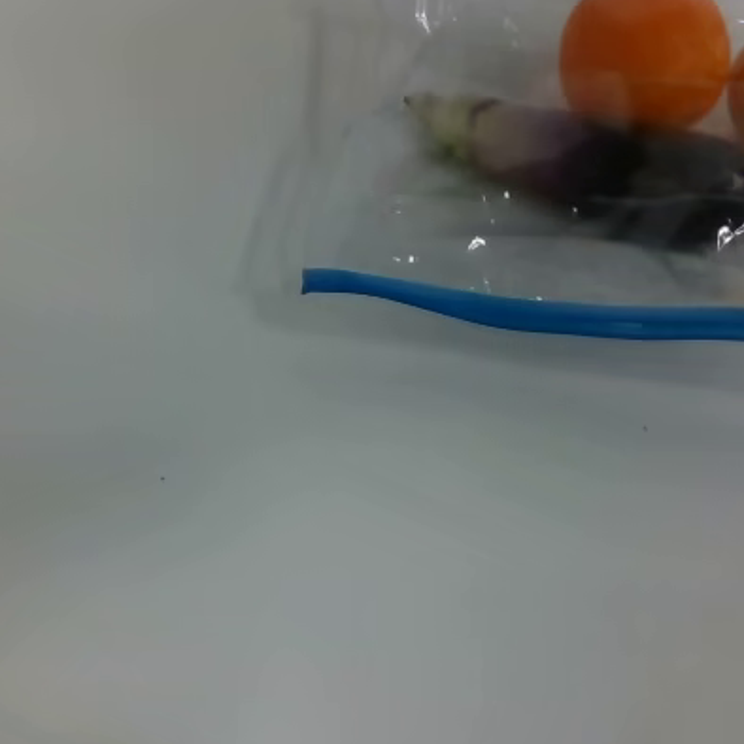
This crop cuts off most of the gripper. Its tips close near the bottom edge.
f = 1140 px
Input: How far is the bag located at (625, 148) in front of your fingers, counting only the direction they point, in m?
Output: ~0.409 m.
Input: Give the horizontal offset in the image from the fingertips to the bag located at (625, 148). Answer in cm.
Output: Right by 11.9 cm.
